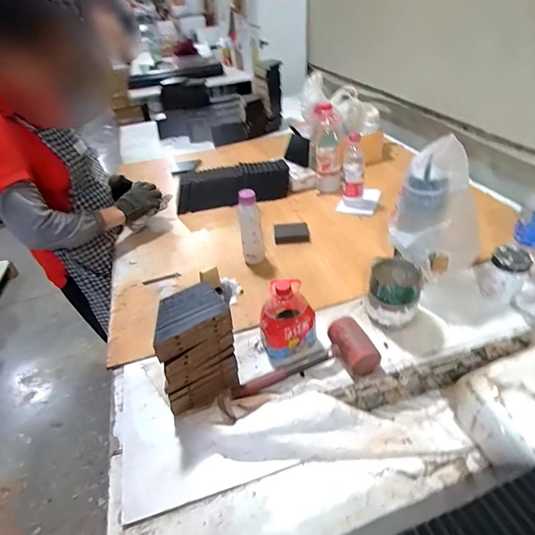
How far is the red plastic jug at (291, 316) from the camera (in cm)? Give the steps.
Edge pixels: (283, 279), (283, 361)
True span ≈ 16.3 cm
Span in pixels = 361 - 279 = 82 px
Focal length ≈ 360 px
Distance from the camera = focal length · true span / span in pixels = 360 · 16.3 / 82 = 71.6 cm
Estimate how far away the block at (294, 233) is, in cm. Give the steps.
Edge pixels: (273, 234), (309, 232)
True span ≈ 10.5 cm
Span in pixels = √((309 - 273)² + (234 - 232)²) = 36 px
Distance from the camera = focal length · true span / span in pixels = 360 · 10.5 / 36 = 105.0 cm
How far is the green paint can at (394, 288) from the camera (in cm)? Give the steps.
Edge pixels: (394, 256), (394, 329)
True span ≈ 15.2 cm
Span in pixels = 329 - 256 = 73 px
Distance from the camera = focal length · true span / span in pixels = 360 · 15.2 / 73 = 75.0 cm
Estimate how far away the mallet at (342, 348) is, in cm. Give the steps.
Edge pixels: (233, 398), (352, 317)
True span ≈ 26.5 cm
Span in pixels = √((352 - 233)² + (398 - 317)²) = 144 px
Distance from the camera = focal length · true span / span in pixels = 360 · 26.5 / 144 = 66.2 cm
